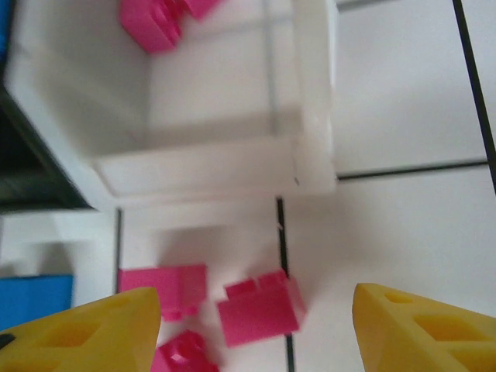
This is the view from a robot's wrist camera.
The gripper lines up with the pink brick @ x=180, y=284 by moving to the left.
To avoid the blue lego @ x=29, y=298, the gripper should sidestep right.
